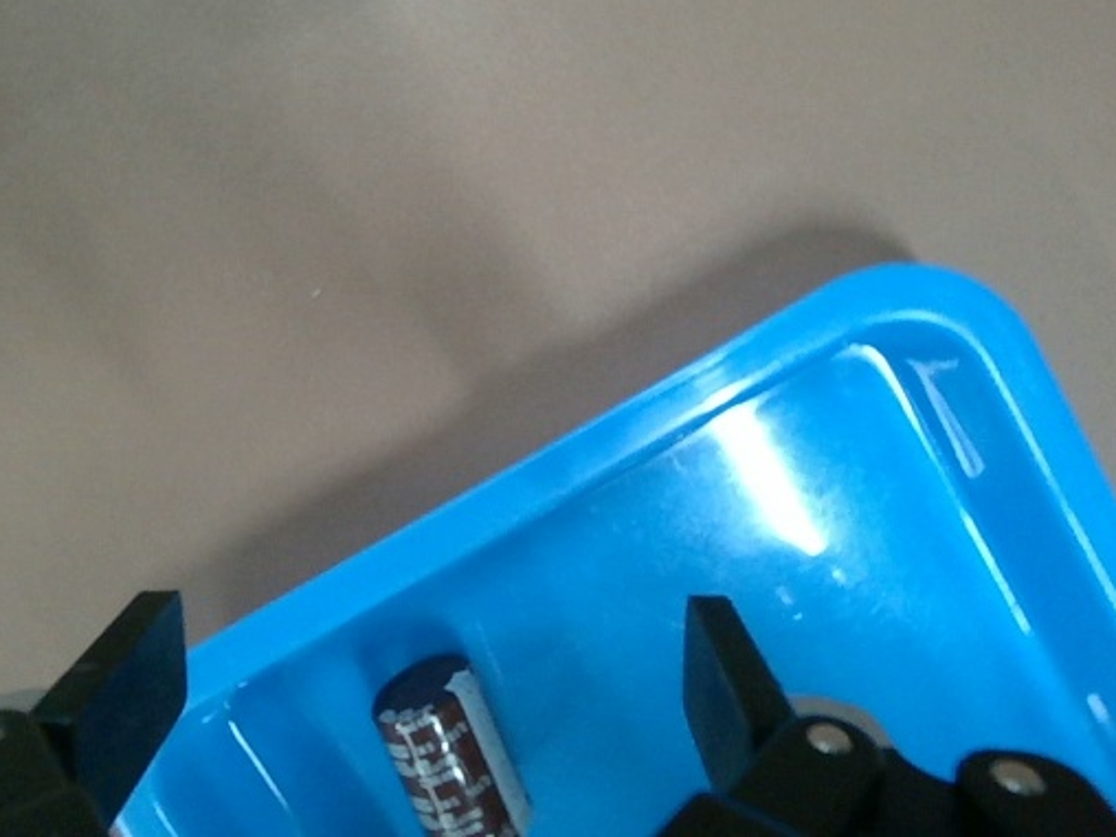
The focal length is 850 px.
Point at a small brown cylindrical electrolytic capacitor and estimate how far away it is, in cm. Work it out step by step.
Location: (433, 721)
Opposite edges: (402, 778), (497, 738)
Span in pixels = √((497 − 402)² + (778 − 738)²) = 103 px
Physical span ≈ 2.7 cm
Depth = focal length × physical span ÷ span in pixels = 850 × 2.7 ÷ 103 = 22.3 cm
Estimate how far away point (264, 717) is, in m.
0.247
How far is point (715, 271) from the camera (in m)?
0.233
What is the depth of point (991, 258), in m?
0.232
